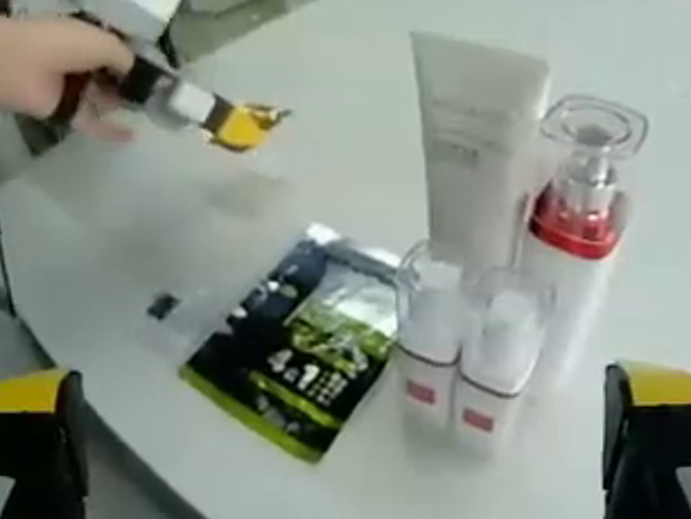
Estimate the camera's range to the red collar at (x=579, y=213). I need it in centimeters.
It's 16.6 centimeters away.

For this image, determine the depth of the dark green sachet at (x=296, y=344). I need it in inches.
11.9 inches.

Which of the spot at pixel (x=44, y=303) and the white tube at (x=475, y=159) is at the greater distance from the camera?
The spot at pixel (x=44, y=303), by depth.

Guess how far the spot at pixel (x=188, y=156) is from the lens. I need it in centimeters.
About 49.5 centimeters.

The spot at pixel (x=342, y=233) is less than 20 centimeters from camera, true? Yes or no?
No

